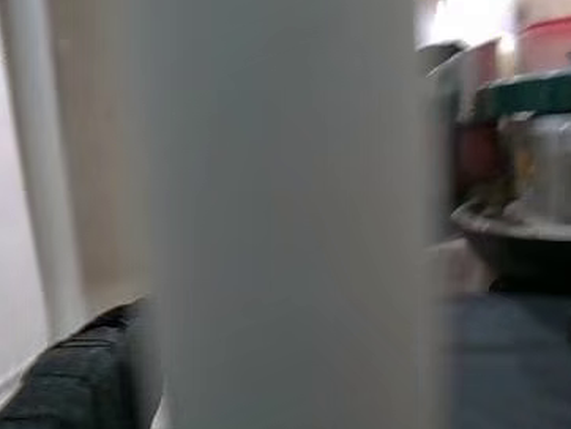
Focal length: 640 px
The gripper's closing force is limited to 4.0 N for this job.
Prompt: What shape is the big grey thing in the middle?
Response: It looks like a tall, straight-sided vertical column.

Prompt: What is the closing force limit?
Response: 4.0 N

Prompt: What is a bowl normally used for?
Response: A bowl is normally used for holding food or other small items.

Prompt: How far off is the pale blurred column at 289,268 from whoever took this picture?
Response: 69 mm

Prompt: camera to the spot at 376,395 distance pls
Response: 73 mm

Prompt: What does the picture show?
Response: A blurry grey upright shape fills the middle of the view, with a dark ridged object at the lower left and a cluttered group of items, including a dark bowl-like one, at the right.

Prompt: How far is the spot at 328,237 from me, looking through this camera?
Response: 69 mm

